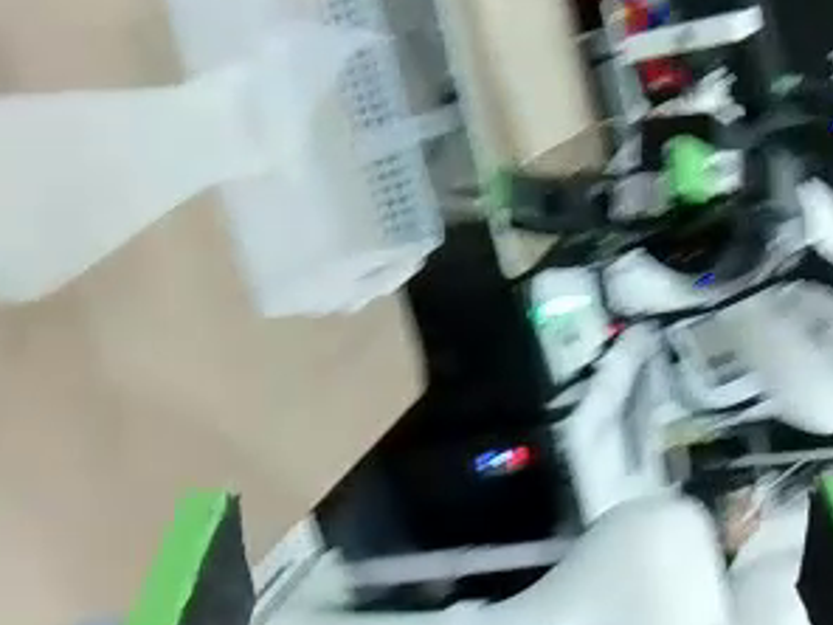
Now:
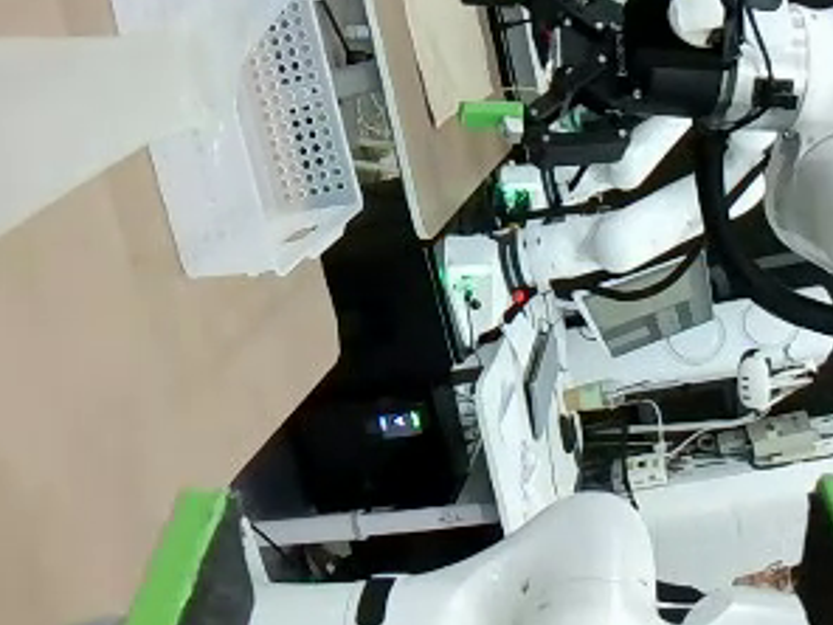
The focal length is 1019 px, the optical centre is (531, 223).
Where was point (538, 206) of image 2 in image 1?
[630, 241]
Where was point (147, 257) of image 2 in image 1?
[224, 297]
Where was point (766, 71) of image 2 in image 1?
moved
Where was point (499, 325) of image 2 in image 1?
[591, 360]
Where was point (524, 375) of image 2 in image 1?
[620, 410]
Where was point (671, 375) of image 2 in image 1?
[770, 406]
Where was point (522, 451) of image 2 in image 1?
[616, 485]
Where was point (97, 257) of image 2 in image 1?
[173, 298]
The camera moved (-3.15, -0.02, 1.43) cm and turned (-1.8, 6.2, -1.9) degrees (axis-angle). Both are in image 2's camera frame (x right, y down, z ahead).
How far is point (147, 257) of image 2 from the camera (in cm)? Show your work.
In image 1: (224, 297)
Lens distortion: too large to triangulate
Depth ≈ 63.3 cm
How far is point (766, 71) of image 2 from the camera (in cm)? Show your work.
In image 1: it moved, so can't triangulate
Depth ≈ 61.0 cm
